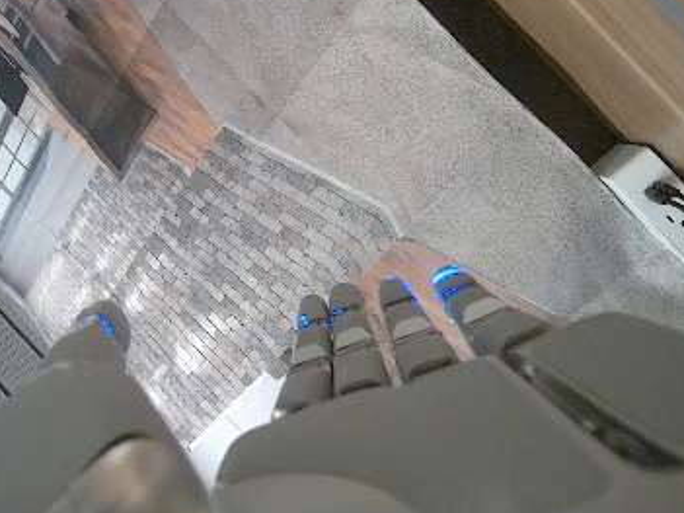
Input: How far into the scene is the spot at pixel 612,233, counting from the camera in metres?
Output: It's 0.590 metres away.
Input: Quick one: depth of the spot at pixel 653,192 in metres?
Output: 0.549 metres.
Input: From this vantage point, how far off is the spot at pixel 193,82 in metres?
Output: About 0.588 metres from the camera.
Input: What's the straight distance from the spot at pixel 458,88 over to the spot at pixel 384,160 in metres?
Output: Just about 0.108 metres.
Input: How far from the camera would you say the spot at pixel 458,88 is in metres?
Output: Looks like 0.564 metres.
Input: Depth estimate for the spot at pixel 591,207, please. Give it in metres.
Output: 0.584 metres or so.
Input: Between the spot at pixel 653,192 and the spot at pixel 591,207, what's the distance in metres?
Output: Estimated: 0.054 metres.
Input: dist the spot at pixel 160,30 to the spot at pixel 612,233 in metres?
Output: roughly 0.617 metres
